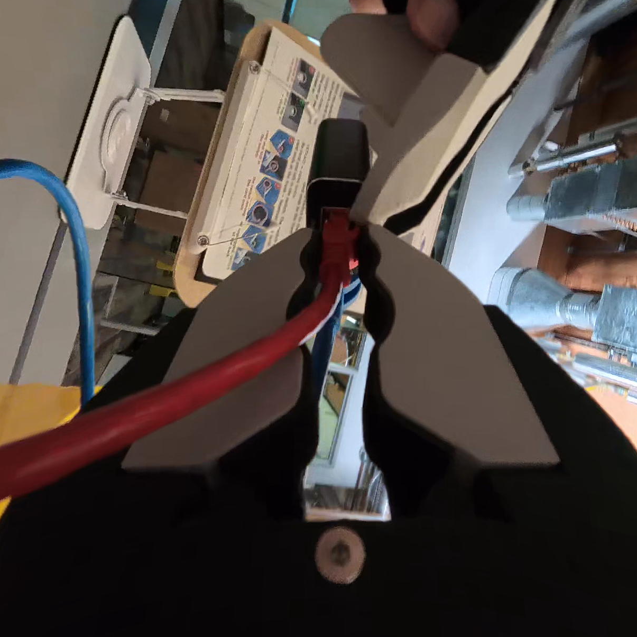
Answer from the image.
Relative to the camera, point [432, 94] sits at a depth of 0.1 m.
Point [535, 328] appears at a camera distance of 2.8 m.
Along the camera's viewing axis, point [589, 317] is 2.3 m out.
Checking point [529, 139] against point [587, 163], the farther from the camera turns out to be point [529, 139].
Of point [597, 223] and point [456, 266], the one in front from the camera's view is point [597, 223].
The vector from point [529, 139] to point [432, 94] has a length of 3.6 m.
